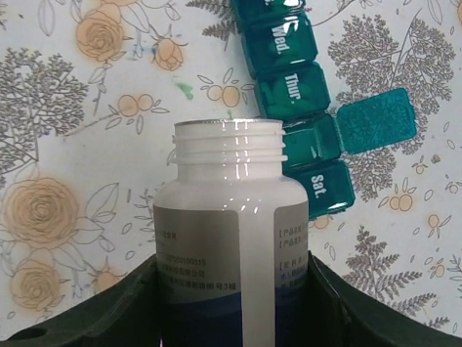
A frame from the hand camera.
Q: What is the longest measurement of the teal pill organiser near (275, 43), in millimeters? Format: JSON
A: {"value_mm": 40}
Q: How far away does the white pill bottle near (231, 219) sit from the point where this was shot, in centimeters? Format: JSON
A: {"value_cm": 10.5}
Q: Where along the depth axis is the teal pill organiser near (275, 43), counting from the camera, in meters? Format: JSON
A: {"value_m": 0.213}
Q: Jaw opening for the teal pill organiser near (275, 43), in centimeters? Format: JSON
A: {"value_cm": 2.7}
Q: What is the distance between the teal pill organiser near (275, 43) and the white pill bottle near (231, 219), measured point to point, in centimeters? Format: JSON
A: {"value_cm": 14.7}
